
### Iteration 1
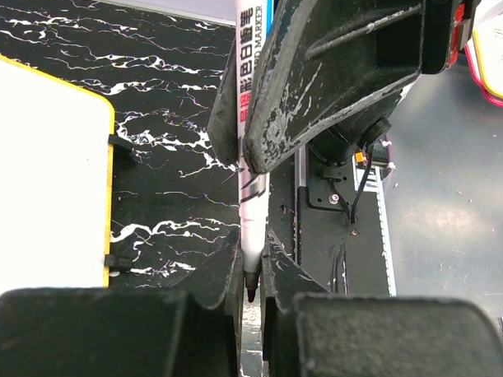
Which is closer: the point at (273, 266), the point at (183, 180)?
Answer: The point at (273, 266)

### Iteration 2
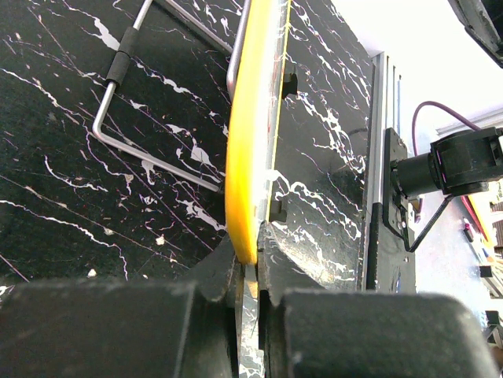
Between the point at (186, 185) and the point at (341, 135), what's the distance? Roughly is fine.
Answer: 27 centimeters
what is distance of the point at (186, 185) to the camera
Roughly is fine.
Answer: 24 centimeters
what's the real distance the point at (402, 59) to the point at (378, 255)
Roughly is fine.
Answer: 48 centimeters

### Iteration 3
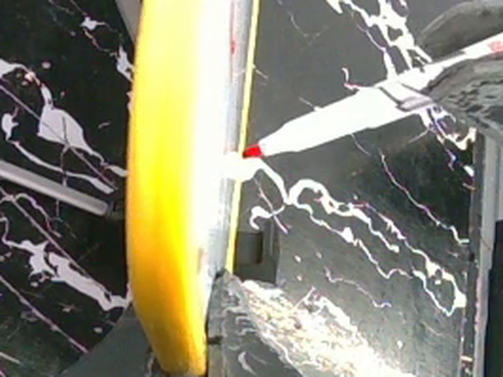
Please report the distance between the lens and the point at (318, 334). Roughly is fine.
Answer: 32 centimeters
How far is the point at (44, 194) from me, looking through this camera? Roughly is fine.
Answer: 24 centimeters

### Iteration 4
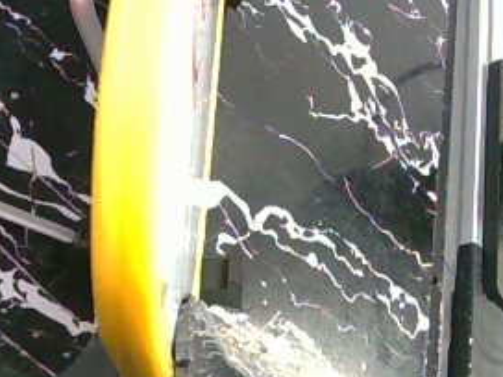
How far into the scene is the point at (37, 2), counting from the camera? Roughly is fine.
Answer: 27 centimeters
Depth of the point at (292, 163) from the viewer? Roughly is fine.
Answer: 36 centimeters
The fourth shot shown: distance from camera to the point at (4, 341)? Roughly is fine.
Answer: 22 centimeters
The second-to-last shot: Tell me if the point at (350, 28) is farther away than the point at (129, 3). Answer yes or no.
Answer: Yes
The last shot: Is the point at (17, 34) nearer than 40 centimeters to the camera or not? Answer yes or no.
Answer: Yes
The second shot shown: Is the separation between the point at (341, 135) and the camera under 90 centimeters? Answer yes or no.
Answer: Yes
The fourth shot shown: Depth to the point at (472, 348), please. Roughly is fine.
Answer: 44 centimeters
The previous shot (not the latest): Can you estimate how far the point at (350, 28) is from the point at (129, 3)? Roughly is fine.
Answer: 15 centimeters
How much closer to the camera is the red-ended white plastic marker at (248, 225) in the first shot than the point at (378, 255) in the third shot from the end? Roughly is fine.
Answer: 31 centimeters
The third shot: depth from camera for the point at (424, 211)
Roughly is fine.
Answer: 41 centimeters
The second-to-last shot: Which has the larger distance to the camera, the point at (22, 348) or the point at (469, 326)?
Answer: The point at (469, 326)
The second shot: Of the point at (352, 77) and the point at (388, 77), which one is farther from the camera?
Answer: The point at (388, 77)
